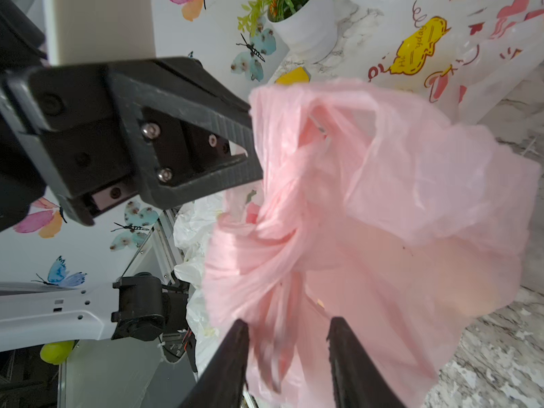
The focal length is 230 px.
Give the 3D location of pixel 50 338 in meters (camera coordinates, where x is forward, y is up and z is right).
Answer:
(0.305, -0.160, -0.282)

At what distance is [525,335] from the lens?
208 millimetres

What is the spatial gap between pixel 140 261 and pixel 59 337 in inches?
14.40

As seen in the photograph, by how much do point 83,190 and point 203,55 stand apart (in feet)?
1.803

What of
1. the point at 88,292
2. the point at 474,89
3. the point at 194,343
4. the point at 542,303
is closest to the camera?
the point at 542,303

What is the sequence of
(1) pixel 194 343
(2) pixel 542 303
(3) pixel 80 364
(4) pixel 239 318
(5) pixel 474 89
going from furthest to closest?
(3) pixel 80 364
(1) pixel 194 343
(5) pixel 474 89
(2) pixel 542 303
(4) pixel 239 318

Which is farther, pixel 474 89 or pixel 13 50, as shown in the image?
pixel 474 89

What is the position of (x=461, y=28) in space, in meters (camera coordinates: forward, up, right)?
(0.266, 0.200, 0.232)

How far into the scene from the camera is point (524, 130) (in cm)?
25.5

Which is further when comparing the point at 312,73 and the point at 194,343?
the point at 312,73

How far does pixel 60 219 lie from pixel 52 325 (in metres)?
0.342

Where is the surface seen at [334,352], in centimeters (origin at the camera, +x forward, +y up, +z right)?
(8.0, -4.9, 2.2)

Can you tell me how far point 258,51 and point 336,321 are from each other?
0.663 metres

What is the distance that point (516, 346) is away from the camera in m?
0.209

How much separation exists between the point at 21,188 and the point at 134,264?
609 millimetres

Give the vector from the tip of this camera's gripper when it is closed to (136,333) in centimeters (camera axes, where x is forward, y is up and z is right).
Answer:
(26.7, -13.6, -21.3)

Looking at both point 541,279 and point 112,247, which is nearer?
point 541,279

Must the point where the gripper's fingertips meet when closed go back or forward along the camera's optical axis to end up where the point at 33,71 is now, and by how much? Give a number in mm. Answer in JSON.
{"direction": "back", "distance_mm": 17}

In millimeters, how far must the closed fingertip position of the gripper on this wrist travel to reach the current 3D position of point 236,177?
66

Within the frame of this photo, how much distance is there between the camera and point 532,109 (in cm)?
25.7

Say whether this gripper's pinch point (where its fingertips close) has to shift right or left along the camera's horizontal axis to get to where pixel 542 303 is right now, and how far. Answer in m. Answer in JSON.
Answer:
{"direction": "right", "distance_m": 0.256}

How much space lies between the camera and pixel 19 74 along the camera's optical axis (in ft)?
0.263

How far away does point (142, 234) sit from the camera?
2.230ft

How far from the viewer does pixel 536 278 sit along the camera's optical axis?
0.704 ft

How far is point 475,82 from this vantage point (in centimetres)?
24.4

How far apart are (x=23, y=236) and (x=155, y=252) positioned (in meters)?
0.258

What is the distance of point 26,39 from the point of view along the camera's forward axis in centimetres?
11.9
